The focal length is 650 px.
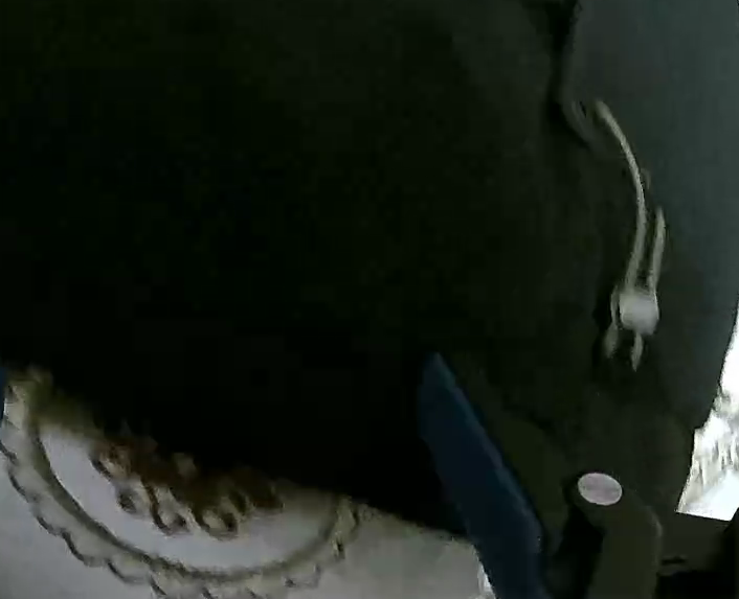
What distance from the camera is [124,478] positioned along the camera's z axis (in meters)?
0.144

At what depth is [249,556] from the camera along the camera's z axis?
0.487 ft

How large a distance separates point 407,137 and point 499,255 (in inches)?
1.43

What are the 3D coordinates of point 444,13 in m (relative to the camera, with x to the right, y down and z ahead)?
(0.023, -0.074, 0.158)

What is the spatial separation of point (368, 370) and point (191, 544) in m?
0.060

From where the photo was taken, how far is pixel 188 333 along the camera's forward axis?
14.4cm

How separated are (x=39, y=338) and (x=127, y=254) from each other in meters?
0.032

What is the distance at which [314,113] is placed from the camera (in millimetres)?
146

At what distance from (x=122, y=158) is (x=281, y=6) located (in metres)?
0.055

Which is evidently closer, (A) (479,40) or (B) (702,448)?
(A) (479,40)

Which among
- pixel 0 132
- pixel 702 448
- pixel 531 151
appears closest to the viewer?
pixel 0 132

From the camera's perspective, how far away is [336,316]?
5.81 inches

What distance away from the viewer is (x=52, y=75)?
5.22 inches

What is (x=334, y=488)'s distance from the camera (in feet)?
0.524

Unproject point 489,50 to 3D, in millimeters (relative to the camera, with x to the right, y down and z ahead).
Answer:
(34, -64, 160)

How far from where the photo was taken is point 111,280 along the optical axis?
140 mm

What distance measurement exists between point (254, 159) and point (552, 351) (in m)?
0.088

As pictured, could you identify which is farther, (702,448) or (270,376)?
(702,448)

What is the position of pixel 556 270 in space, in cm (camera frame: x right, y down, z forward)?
(4.8, -0.6, 16.0)

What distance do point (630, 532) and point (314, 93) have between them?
116mm

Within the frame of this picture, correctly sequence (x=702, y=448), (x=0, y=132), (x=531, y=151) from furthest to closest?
(x=702, y=448), (x=531, y=151), (x=0, y=132)

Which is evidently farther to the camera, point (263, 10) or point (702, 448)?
point (702, 448)

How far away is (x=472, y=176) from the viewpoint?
6.05 inches
